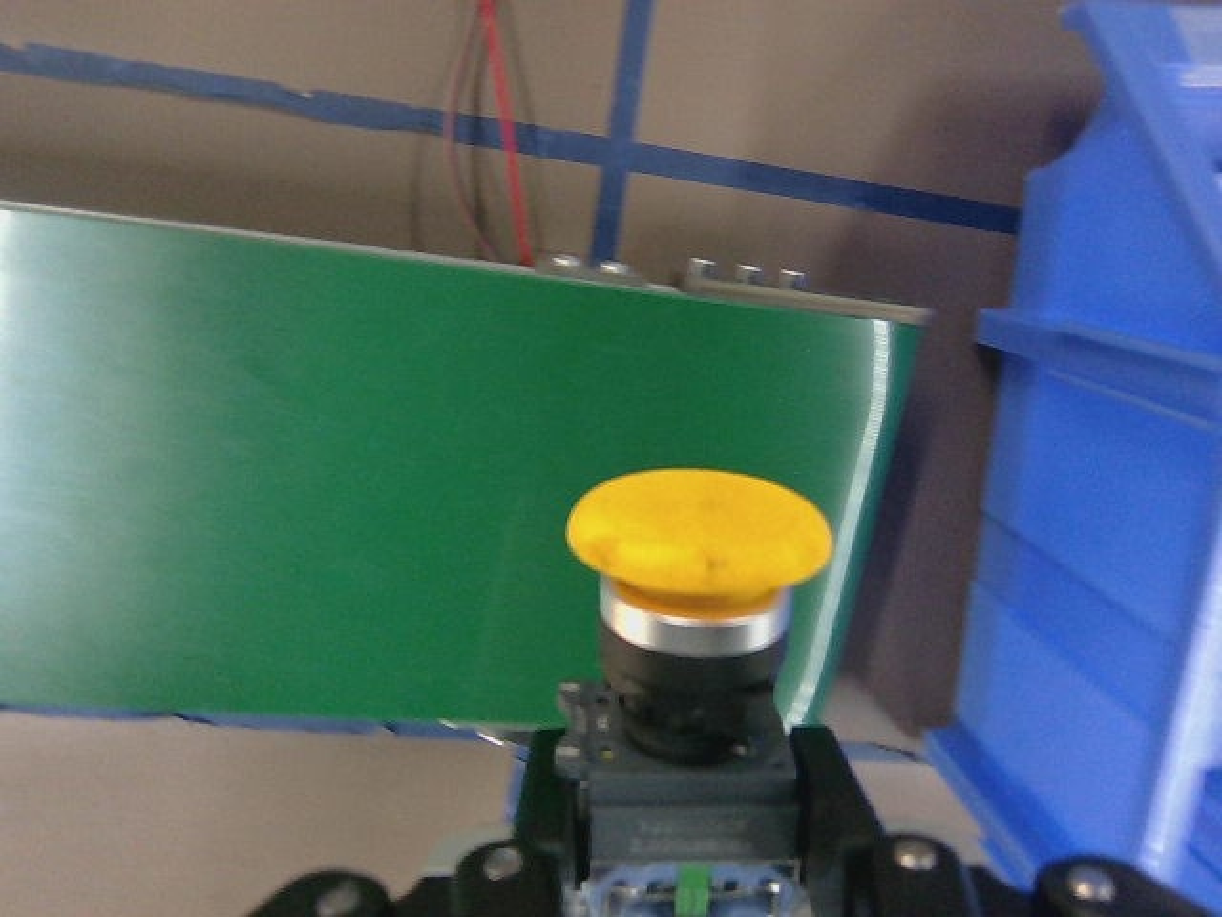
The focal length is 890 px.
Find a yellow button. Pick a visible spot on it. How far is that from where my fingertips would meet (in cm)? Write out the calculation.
Where the fingertips would meet: pixel (680, 778), depth ≈ 16.0 cm
Yellow button: pixel (694, 535), depth ≈ 13.9 cm
Forward = object depth - fingertip depth = 13.9 - 16.0 = -2.1 cm
Right of the fingertips ≈ 0.1 cm
Down from the fingertips ≈ -4.6 cm
Distance = √(forward² + right² + down²) = √((-2.1)² + 0.1² + (-4.6)²) = 5.1 cm
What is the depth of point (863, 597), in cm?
38.3
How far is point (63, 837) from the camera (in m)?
0.37
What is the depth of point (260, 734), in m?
0.37
